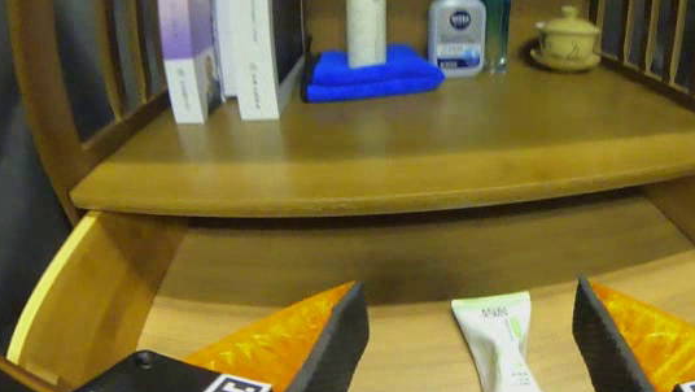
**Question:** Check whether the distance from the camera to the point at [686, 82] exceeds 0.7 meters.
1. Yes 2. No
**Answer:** 2. No

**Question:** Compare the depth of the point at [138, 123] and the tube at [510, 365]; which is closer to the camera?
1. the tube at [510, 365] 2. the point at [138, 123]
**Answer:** 1. the tube at [510, 365]

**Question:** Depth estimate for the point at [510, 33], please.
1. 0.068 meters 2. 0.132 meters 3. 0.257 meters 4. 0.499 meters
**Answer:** 4. 0.499 meters

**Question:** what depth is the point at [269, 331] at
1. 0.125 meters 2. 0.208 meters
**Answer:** 1. 0.125 meters

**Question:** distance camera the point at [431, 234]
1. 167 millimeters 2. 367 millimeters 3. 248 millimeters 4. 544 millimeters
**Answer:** 2. 367 millimeters

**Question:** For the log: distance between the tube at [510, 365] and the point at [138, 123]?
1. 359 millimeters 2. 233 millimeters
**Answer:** 1. 359 millimeters

